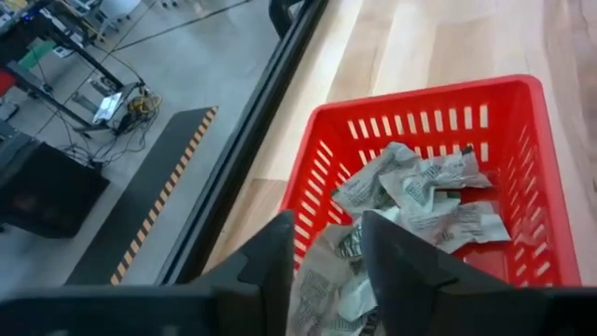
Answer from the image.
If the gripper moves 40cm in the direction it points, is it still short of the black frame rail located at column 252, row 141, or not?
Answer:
no
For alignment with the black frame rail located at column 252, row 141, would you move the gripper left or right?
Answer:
left
